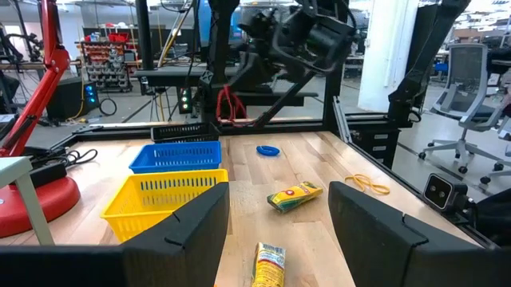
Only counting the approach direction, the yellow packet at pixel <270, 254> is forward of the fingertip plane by 5 in.
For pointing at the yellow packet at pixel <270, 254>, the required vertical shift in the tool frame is down.
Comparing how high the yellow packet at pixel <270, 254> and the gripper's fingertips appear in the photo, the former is lower.
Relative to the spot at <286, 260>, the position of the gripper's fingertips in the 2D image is higher.
